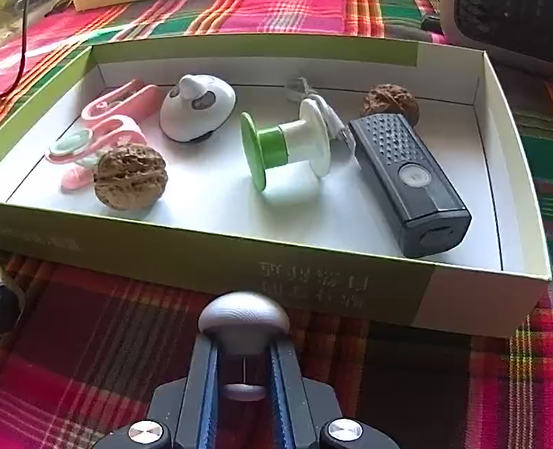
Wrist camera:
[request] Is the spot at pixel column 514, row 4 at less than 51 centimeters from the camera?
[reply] yep
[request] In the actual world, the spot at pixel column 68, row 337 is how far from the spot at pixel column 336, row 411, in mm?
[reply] 108 millimeters
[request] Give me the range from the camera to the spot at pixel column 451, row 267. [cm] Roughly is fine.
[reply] 11 centimeters
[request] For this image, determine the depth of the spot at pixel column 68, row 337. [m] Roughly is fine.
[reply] 0.14 meters
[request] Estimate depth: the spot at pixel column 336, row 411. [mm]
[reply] 87 millimeters
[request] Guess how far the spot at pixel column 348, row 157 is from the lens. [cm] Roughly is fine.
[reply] 20 centimeters
